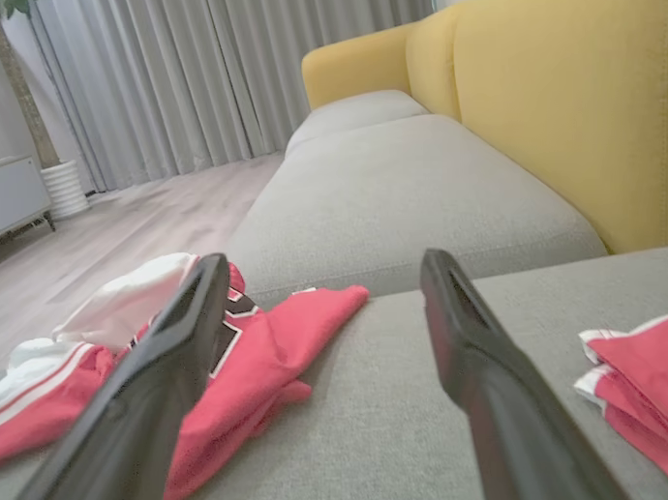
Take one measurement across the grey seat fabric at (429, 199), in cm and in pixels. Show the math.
True size ≈ 49.6 cm
Edges: (233, 235), (538, 180)
Size in pixels = √((538 - 233)² + (235 - 180)²) = 310 px
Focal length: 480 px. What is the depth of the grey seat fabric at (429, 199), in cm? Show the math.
Distance = focal length × true size / size in pixels = 480 × 49.6 / 310 = 76.8 cm
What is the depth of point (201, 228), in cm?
220.2
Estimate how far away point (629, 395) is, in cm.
23.1
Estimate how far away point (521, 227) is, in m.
0.591
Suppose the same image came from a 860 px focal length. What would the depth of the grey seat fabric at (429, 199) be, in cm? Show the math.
Distance = focal length × true size / size in pixels = 860 × 49.6 / 310 = 137.6 cm
